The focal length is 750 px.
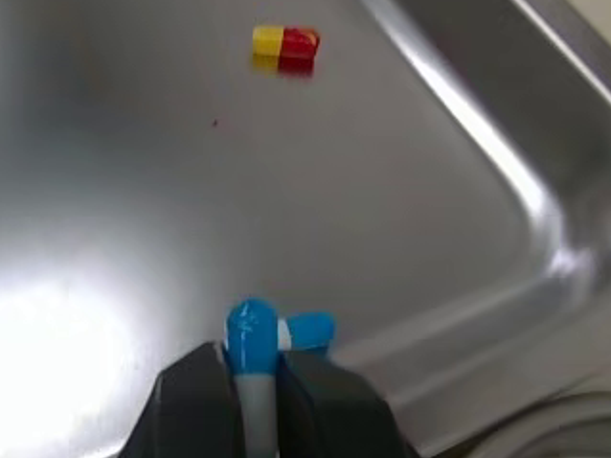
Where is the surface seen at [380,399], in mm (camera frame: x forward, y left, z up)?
(79, -8, -18)

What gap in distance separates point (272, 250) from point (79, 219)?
48 mm

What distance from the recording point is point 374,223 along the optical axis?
0.19 metres

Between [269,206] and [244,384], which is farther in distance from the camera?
[269,206]

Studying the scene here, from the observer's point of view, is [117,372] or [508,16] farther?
[508,16]

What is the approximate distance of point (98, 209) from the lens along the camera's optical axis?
18.1 centimetres

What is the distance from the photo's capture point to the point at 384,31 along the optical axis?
0.756ft

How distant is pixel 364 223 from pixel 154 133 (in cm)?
6.0

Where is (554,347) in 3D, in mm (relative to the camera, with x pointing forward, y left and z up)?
(150, -47, -23)

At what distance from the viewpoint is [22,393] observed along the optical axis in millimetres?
150

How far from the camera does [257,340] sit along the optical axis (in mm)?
100

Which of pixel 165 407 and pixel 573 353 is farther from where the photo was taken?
pixel 573 353

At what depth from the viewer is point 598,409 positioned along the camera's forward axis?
0.492 ft

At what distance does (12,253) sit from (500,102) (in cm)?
13.4

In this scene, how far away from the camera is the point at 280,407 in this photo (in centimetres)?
9.3

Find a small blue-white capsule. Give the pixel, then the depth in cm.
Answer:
(249,322), 10.3 cm

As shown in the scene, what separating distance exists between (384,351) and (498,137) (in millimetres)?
75

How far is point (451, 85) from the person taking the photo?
0.724 feet
